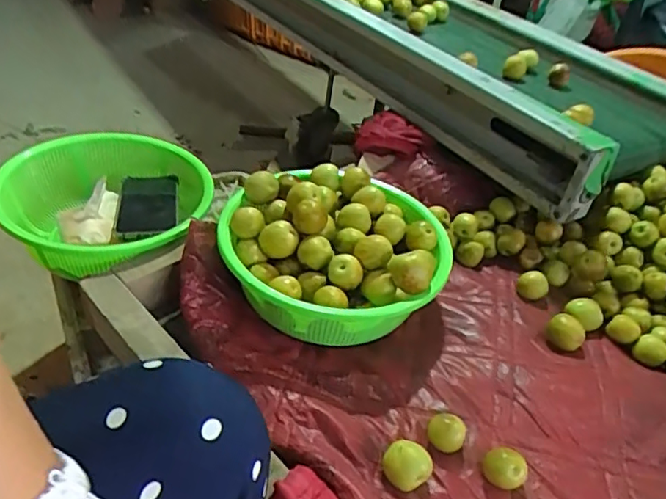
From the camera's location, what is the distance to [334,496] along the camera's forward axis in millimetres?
453

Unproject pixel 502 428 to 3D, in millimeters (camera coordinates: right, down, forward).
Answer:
(169, 178, 560)

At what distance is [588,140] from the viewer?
0.665 metres

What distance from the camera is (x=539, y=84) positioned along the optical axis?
90.3 centimetres

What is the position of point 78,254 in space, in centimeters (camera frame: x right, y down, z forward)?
(-29.8, 0.6, 65.7)

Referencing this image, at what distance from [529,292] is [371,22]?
56.1 cm

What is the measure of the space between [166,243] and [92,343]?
143mm

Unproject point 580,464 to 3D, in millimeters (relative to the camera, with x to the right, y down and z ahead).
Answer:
(237, 206, 537)

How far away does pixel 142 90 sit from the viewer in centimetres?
178.9

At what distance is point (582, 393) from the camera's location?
1.942 ft

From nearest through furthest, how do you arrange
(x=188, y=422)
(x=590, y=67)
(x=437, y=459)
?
(x=188, y=422) < (x=437, y=459) < (x=590, y=67)

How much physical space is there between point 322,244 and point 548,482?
32.2 centimetres

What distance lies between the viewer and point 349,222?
684 millimetres

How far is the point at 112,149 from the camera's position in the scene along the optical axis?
2.658ft

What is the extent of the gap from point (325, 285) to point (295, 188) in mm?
137

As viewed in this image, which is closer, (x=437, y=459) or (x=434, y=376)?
(x=437, y=459)

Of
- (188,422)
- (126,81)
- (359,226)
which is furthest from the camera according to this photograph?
(126,81)

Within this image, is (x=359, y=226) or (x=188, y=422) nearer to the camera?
(x=188, y=422)

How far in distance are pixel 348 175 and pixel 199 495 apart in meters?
0.472

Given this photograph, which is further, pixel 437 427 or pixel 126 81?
pixel 126 81

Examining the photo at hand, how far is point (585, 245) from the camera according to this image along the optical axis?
2.405ft

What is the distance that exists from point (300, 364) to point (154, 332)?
0.515ft

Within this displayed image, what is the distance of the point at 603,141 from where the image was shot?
66.1 centimetres
